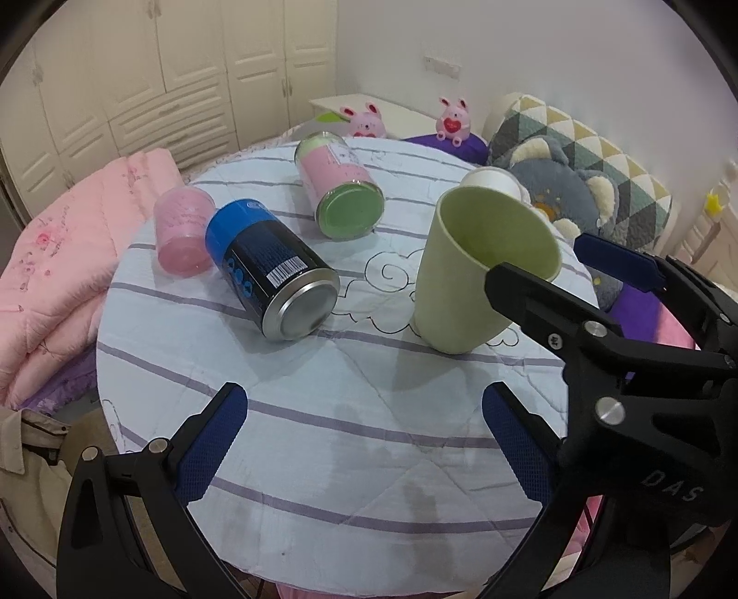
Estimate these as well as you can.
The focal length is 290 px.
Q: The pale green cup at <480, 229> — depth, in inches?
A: 6.9 inches
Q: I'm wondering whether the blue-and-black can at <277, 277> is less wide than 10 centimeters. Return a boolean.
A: true
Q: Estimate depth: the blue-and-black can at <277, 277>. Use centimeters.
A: 16.3 centimeters
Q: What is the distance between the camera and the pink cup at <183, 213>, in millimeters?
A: 208 millimeters
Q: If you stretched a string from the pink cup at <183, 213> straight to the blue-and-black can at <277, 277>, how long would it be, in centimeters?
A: 13.5 centimeters
